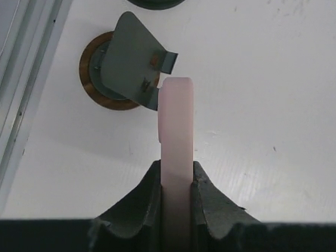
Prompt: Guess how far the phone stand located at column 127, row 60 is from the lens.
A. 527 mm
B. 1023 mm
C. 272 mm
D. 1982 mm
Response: C

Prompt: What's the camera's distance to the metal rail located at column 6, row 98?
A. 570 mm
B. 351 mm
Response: B

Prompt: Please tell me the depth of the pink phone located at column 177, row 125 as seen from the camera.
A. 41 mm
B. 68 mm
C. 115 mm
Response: C

